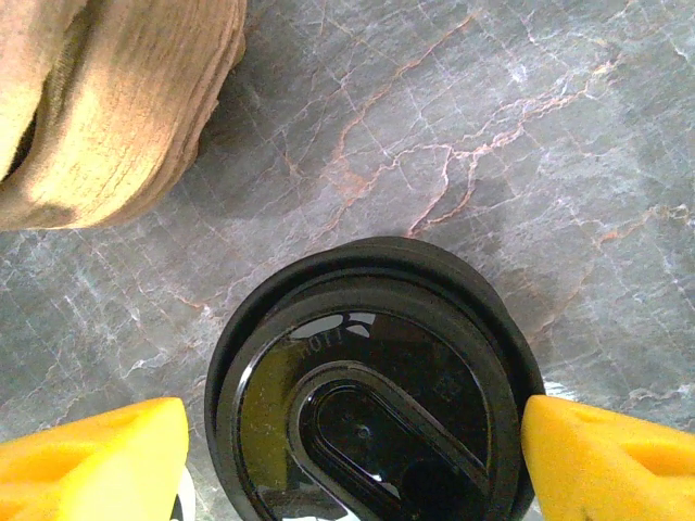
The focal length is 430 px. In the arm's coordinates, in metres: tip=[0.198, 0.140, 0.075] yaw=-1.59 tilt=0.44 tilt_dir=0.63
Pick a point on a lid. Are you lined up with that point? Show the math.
Lid: pixel (325, 315)
Spot straight below the gripper: (354, 414)
Error right in the image ~ -0.007 m
Error up in the image ~ 0.022 m
Image right, in the arm's axes = (cos(yaw), sin(yaw)) = (cos(-1.59), sin(-1.59)) = (-0.019, -1.000)
Image up, in the arm's axes = (-sin(yaw), cos(yaw)) = (1.000, -0.019)
Move = error right * image right + error up * image up = -0.007 * (-0.019, -1.000) + 0.022 * (1.000, -0.019) = (0.022, 0.007) m
Goal = tip + move = (0.198, 0.140) + (0.022, 0.007) = (0.220, 0.147) m
Distance to move = sqrt(0.022**2 + 0.007**2) = 0.023 m
Lined up (within 0.02 m)? 0.023 >= 0.02, so no
